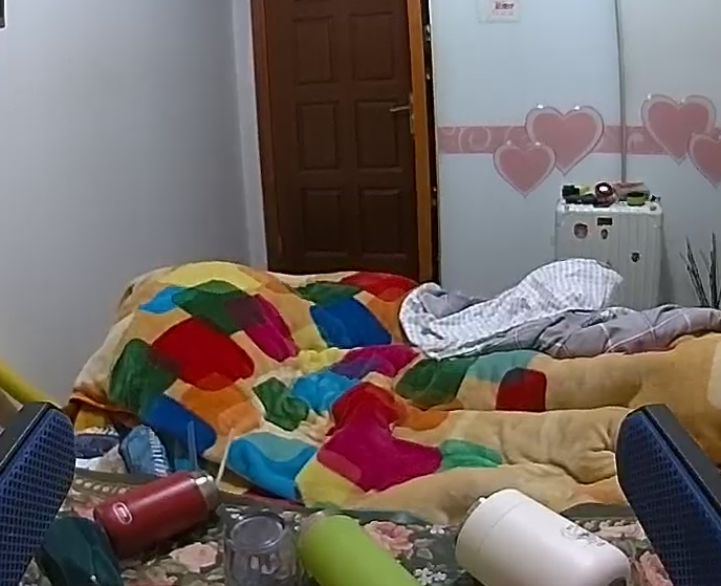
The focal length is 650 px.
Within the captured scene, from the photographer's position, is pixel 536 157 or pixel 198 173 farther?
pixel 198 173

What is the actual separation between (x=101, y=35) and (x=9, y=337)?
109.5 cm

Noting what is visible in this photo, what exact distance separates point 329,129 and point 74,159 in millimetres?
1434

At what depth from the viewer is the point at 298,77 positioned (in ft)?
10.05

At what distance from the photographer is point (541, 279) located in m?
1.30

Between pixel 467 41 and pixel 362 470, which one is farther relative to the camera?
pixel 467 41

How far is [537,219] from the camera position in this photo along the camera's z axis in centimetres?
235.8

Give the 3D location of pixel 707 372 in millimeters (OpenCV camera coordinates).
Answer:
(481, 120, 807)

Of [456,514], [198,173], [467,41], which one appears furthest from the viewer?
[198,173]

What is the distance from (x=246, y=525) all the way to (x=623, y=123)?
2115 mm

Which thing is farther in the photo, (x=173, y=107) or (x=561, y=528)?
(x=173, y=107)

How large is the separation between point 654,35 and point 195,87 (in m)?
1.94

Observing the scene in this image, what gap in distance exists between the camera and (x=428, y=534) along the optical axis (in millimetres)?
609

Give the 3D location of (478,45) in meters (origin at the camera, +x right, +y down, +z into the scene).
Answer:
(0.440, -0.900, 2.238)

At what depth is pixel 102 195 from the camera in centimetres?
212.5

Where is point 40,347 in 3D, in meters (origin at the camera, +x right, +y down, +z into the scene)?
(-0.983, 0.185, 1.832)

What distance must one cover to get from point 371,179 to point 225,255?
79.5 cm

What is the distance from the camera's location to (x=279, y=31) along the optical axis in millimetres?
3018

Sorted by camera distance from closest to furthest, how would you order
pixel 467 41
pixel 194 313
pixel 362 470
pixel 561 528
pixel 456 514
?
pixel 561 528 → pixel 456 514 → pixel 362 470 → pixel 194 313 → pixel 467 41

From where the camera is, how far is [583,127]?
7.283 ft

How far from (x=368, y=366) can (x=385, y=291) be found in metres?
0.30

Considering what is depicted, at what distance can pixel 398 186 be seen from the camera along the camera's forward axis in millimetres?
3081

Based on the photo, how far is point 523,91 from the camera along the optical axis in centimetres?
224.4
